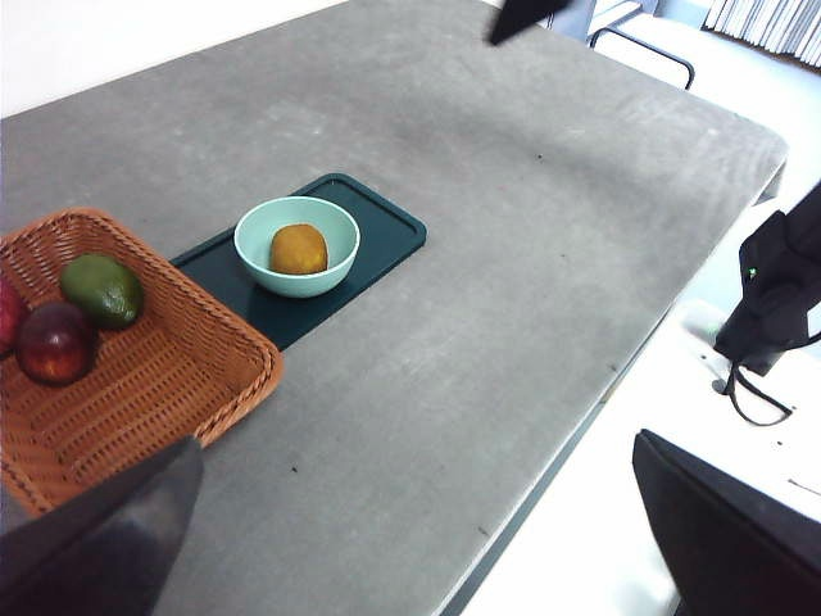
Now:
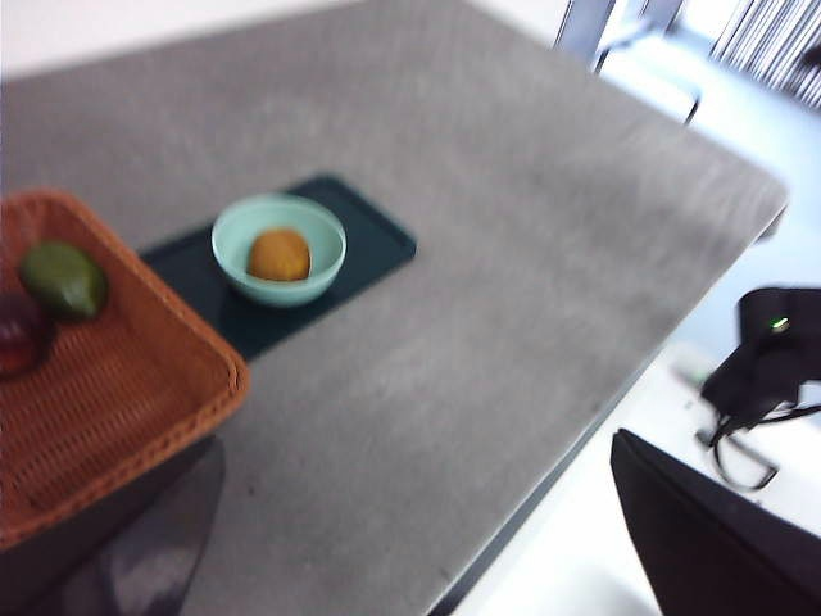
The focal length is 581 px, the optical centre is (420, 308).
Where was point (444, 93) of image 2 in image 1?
[440, 84]
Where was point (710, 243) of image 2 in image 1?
[711, 203]
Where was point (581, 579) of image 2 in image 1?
[612, 526]
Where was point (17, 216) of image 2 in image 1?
[52, 234]
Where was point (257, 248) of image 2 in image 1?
[276, 245]
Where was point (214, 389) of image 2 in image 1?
[251, 375]
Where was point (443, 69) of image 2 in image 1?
[436, 62]
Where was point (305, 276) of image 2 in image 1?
[324, 267]
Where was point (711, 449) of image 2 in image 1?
[727, 397]
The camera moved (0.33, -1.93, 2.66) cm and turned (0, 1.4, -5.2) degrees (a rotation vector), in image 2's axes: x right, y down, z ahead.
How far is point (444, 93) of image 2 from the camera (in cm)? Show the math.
Match in image 1: (440, 84)
Lens distortion: small
Without the rotation = (440, 84) rotated by (0, -1.4, 5.2) degrees = (446, 86)
Disparity in y = 86 - 93 = -7 px, too small to triangulate
Depth ≈ 88.0 cm
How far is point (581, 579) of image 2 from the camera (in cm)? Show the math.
Match in image 1: (612, 526)
Lens distortion: small
Without the rotation = (612, 526) rotated by (0, -1.4, 5.2) degrees = (576, 540)
Disparity in y = 540 - 579 = -39 px
Pixels from centre = 540 - 308 = 232 px
Depth = (focal length × move down - pixels from centre × move ahead) / disparity = (581 × (-1.93) - 232 × 2.66) / (-39) = (-1121.33 - 617.12) / (-39) = -1738.45 / (-39) = 44.6 cm
